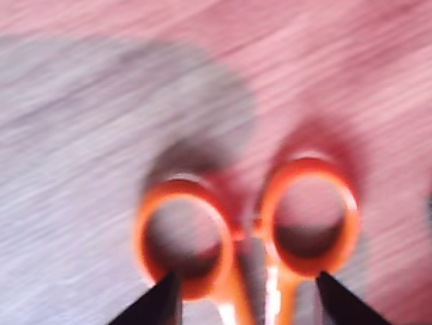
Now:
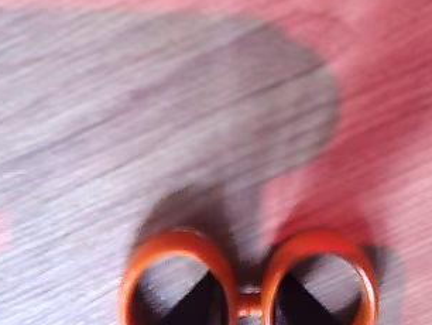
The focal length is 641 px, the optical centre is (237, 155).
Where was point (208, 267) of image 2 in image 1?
moved
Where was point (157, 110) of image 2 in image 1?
[142, 71]
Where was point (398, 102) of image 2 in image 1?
[342, 59]
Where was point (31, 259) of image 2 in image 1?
[36, 204]
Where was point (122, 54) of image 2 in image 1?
[111, 23]
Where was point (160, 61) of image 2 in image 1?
[143, 29]
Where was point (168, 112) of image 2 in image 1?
[151, 72]
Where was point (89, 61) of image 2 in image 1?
[84, 30]
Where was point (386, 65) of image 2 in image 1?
[330, 28]
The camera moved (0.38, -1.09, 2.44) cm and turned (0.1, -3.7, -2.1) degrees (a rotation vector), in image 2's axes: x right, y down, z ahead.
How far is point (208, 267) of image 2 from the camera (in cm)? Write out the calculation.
In image 1: it moved, so can't triangulate
Estimated depth ≈ 12.8 cm
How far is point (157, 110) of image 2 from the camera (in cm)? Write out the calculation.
In image 1: (142, 71)
Lens distortion: small
Corrected for the turn = (142, 71) rotated by (-0.1, 3.7, 2.1) degrees = (187, 70)
Shift in y = 70 - 110 = -40 px
Pixels from centre = 70 - 155 = -85 px
Depth = (focal length * move down - pixels from centre * move ahead) / shift = (641 * (-1.09) - (-85) * 2.44) / (-40) = (-698.69 - (-207.4)) / (-40) = -491.29 / (-40) = 12.3 cm
